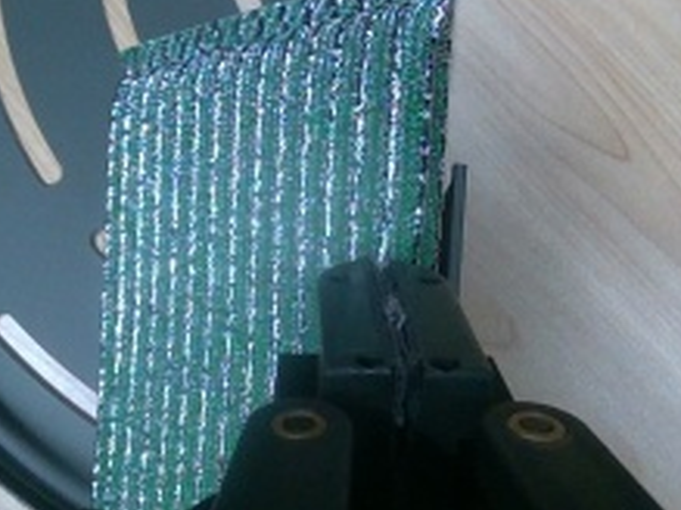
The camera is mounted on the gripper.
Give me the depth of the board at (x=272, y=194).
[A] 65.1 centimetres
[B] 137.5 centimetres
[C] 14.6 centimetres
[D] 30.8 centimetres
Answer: C
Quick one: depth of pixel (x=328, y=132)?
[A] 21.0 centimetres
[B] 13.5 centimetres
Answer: B
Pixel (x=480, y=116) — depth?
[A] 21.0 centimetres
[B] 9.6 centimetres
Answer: A
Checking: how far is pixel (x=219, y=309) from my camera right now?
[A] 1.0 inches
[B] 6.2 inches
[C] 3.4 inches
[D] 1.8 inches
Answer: B
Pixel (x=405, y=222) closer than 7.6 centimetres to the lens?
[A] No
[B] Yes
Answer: A
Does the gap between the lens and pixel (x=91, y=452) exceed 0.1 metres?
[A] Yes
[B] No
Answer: A
